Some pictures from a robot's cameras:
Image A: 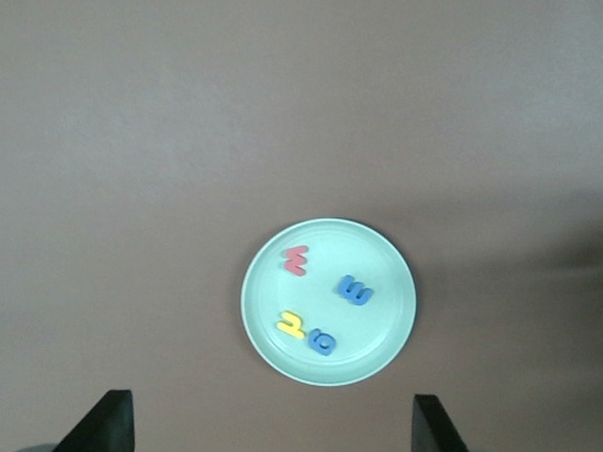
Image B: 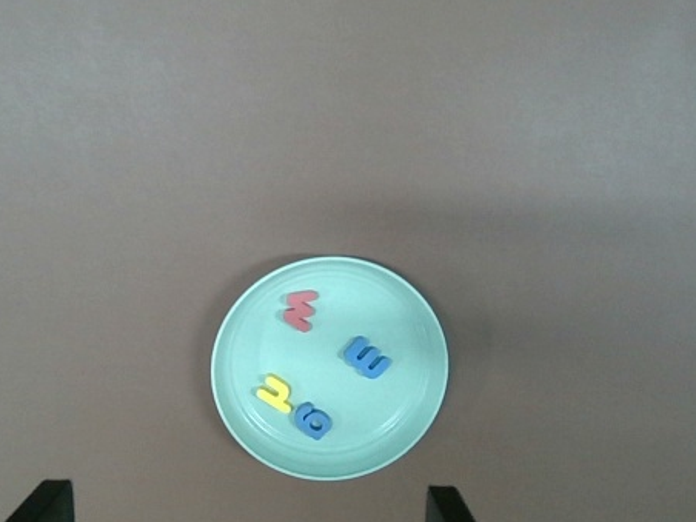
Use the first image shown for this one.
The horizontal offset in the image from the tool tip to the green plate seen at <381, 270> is 9.9 centimetres to the right.
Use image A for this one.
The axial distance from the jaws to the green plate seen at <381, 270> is 39.1 centimetres.
